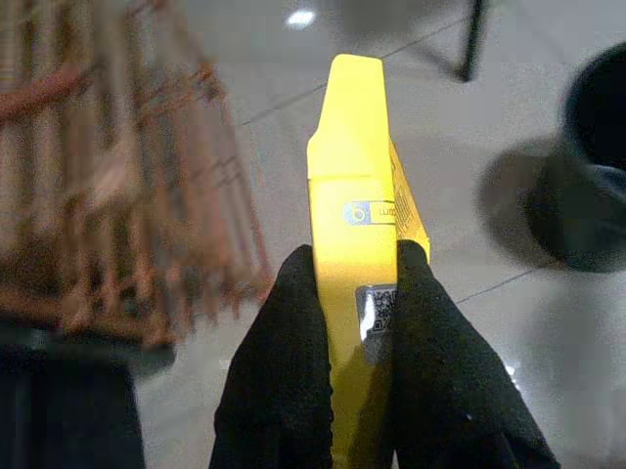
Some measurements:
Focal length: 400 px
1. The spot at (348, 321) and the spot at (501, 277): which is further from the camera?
The spot at (501, 277), it's more distant.
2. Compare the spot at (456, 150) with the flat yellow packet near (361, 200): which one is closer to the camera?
The flat yellow packet near (361, 200) is the nearer one.
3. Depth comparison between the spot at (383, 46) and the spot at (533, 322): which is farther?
The spot at (383, 46) is deeper.
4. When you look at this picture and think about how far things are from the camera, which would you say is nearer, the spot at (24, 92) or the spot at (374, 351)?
The spot at (374, 351) is closer to the camera.
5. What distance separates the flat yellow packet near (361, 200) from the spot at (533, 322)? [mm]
I get 696 millimeters.
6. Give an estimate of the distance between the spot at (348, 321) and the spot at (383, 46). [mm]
Roughly 961 millimeters in a straight line.
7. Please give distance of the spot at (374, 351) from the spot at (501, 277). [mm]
~702 millimeters
